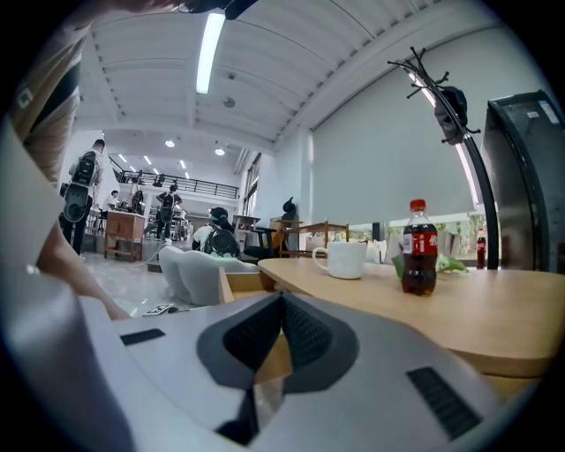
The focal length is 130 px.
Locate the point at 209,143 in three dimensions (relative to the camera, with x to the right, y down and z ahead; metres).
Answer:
(-3.436, -3.817, 5.112)

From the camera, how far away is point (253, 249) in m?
1.602

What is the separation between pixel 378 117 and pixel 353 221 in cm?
125.6

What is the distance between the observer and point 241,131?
270.4 centimetres

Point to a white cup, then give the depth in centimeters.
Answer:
(346, 259), 29.1 centimeters

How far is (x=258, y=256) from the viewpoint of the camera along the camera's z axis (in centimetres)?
158.9

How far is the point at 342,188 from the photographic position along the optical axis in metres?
1.520

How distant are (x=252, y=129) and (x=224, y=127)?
663mm

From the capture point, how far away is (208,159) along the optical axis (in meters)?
5.400

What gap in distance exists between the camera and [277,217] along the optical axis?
100.64 inches

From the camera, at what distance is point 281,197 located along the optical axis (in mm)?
2537

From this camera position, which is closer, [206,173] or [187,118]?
[187,118]

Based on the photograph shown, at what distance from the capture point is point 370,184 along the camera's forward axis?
120.2 cm

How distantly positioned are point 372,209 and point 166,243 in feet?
14.651

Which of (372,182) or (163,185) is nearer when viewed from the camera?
(372,182)

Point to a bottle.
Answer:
[419, 251]

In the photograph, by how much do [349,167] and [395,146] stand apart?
1.900 ft

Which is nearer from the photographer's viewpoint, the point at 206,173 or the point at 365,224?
the point at 365,224

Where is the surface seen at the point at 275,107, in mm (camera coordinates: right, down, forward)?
(-158, -2283, 2059)
